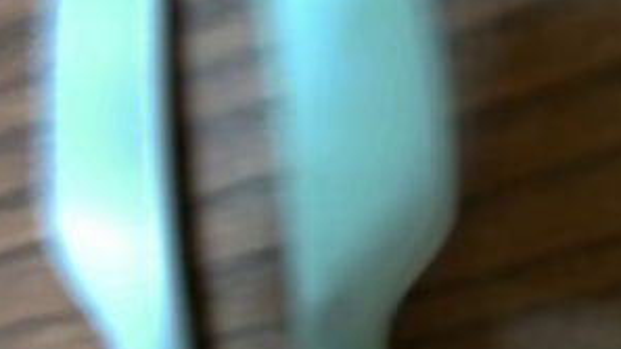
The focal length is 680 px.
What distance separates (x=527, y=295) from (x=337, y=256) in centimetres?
2.8

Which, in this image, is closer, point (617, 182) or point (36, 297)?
point (617, 182)

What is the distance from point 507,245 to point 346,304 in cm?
2.5

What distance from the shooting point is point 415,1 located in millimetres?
90

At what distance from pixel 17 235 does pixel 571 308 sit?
0.278ft

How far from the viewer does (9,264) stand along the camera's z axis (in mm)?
112

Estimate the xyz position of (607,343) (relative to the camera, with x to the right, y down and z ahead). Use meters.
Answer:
(0.043, 0.025, 0.095)

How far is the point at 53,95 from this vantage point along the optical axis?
104 millimetres

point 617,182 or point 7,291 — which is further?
point 7,291

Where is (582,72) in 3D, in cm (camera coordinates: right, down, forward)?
(3.7, -1.4, 8.8)

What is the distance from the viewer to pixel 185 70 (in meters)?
0.10

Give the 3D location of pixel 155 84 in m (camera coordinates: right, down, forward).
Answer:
(-0.022, -0.013, 0.099)

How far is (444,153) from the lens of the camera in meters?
0.09

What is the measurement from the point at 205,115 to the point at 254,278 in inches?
1.00

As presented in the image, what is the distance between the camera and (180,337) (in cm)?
10.8

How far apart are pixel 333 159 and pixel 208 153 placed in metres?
0.02

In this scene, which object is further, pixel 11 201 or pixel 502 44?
pixel 11 201

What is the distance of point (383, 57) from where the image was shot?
3.65 inches

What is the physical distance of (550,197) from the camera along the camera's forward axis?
92 millimetres

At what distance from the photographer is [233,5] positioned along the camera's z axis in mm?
95
